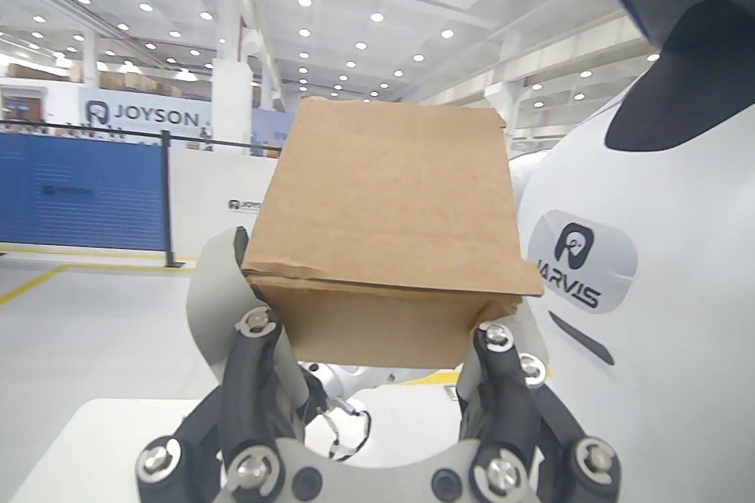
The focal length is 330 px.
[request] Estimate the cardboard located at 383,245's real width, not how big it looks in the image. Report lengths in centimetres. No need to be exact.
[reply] about 8 cm
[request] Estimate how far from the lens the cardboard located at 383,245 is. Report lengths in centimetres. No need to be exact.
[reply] about 9 cm
